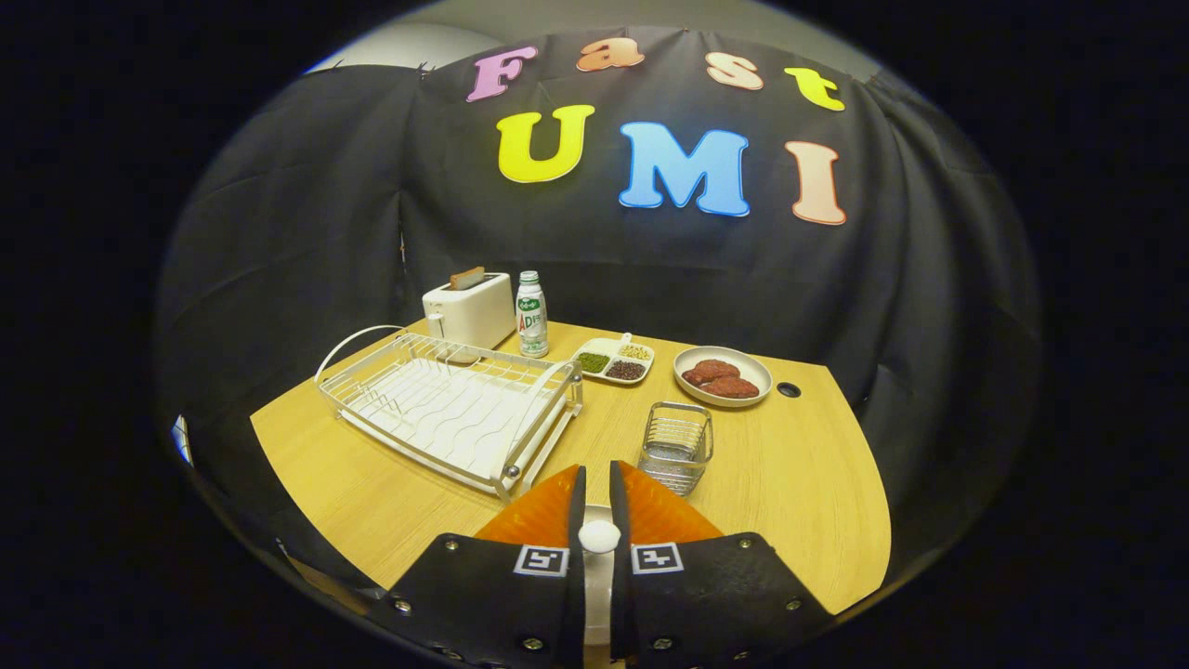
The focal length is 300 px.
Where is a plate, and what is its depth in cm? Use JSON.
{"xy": [605, 347], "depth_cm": 64.3}
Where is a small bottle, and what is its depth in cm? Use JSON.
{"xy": [530, 295], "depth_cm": 54.6}
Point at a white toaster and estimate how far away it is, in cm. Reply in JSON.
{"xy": [472, 312], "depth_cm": 52.9}
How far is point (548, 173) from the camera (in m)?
0.68
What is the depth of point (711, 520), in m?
0.27
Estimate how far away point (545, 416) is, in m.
0.34
